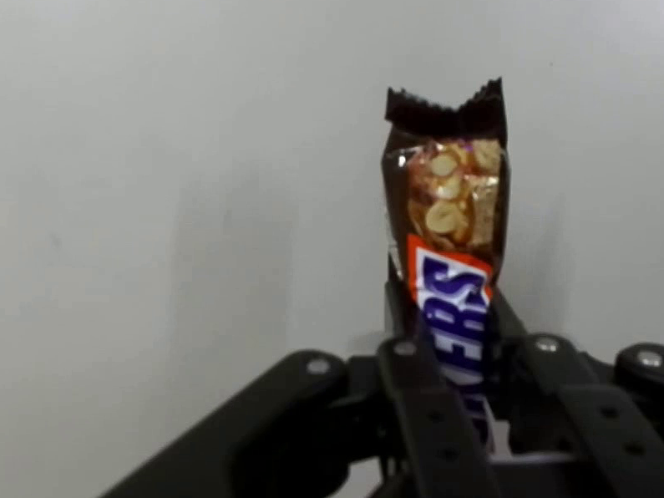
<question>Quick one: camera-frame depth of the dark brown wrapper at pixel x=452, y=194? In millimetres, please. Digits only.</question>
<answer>149</answer>
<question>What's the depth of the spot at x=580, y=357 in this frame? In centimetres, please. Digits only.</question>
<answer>12.3</answer>
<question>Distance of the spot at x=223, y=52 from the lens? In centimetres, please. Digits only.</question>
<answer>21.5</answer>
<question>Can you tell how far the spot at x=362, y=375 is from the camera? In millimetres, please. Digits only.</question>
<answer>126</answer>
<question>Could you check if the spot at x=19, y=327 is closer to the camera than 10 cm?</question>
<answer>nope</answer>
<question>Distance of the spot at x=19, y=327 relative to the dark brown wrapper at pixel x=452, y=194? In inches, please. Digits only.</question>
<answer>6.8</answer>
